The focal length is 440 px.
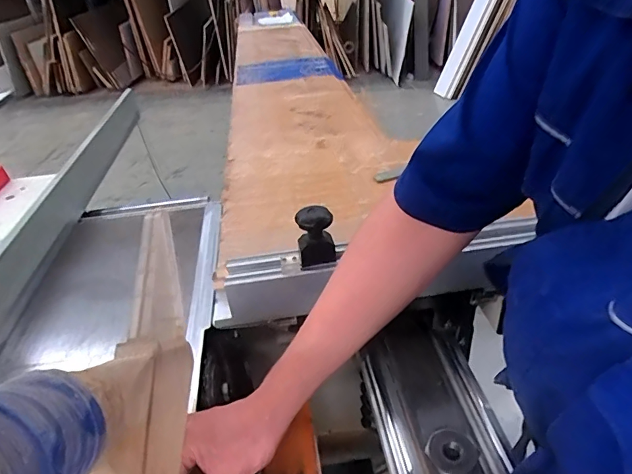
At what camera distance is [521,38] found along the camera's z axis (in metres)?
0.292

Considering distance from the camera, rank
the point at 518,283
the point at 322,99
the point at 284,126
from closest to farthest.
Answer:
the point at 518,283 → the point at 284,126 → the point at 322,99

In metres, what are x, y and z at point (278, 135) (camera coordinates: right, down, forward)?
(-0.097, -0.259, 1.116)

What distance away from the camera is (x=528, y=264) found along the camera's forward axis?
0.819 ft

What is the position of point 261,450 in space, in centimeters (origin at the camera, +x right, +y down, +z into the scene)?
(-4.9, 18.9, 38.7)

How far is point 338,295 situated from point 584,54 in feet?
0.848

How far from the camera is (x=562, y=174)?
0.254 m

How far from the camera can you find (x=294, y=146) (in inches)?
41.77

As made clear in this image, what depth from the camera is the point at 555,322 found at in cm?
21.5

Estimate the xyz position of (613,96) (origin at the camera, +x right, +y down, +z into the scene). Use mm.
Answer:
(151, -71, 222)

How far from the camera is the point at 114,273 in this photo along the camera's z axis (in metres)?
0.726

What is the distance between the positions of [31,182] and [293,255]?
0.617 meters

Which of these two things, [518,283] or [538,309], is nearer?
[538,309]

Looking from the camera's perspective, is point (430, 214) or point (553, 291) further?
point (430, 214)

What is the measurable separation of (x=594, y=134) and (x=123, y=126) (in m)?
1.146

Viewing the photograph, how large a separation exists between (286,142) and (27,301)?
25.54 inches

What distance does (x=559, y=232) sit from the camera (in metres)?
0.248

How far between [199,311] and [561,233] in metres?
0.494

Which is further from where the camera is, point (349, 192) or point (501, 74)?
point (349, 192)

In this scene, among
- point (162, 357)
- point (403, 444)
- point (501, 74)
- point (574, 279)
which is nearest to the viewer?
point (574, 279)

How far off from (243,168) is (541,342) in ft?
2.707

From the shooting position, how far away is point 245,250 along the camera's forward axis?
0.726m

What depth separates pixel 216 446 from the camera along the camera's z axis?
370 millimetres
